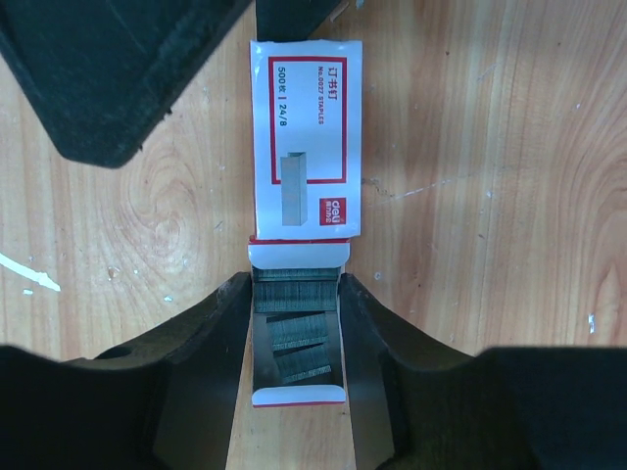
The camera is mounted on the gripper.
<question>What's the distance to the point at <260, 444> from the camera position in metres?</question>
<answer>Around 0.168 m.</answer>
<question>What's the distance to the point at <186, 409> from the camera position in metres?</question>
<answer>Around 0.072 m.</answer>
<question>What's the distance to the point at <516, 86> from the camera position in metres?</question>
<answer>Around 0.149 m.</answer>
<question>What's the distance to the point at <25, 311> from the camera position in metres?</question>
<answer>Around 0.148 m.</answer>
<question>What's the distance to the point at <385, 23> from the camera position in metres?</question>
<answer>Around 0.140 m.</answer>
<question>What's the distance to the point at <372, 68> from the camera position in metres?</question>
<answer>Around 0.143 m.</answer>
